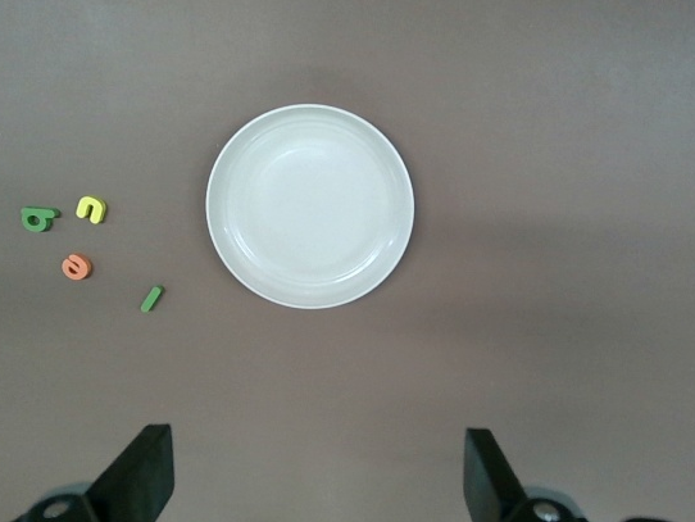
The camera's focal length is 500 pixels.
* **viewer distance to the empty beige plate @ (310, 205):** 49.5 cm
* **sensor-to-pixel (121, 248) distance:** 51.0 cm
* **further back: pixel (366, 482) or pixel (48, 181):** pixel (366, 482)
* **pixel (218, 58) observed depth:** 46.0 cm
* **distance from camera to pixel (326, 9):** 44.9 cm
* **pixel (380, 266) camera range:** 50.0 cm
* **distance camera to pixel (182, 8):** 44.8 cm
